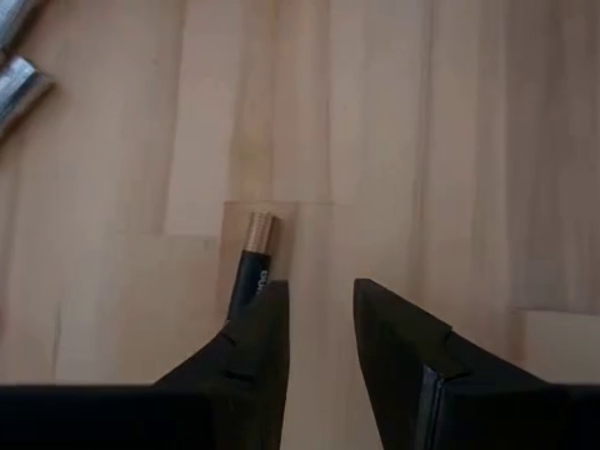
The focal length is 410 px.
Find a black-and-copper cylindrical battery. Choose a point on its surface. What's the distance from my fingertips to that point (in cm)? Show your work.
Where the fingertips would meet: at (316, 299), depth ~ 11.0 cm
Black-and-copper cylindrical battery: at (255, 256), depth ~ 13.1 cm
Ahead = object depth - fingertip depth = 13.1 - 11.0 = 2.1 cm
Right of the fingertips ~ -1.8 cm
Down from the fingertips ~ -1.0 cm
Total distance = sqrt(ahead**2 + right**2 + down**2) = sqrt(2.1**2 + (-1.8)**2 + (-1.0)**2) = 2.9 cm
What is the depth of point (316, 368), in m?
0.128
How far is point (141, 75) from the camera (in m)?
0.158
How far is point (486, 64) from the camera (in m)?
0.131
